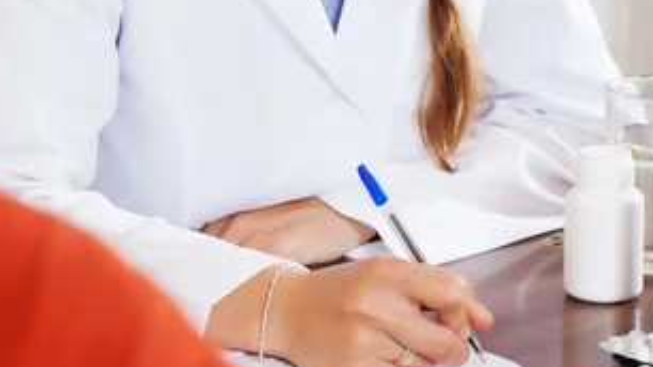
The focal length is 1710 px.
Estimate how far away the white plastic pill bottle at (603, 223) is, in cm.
126.4
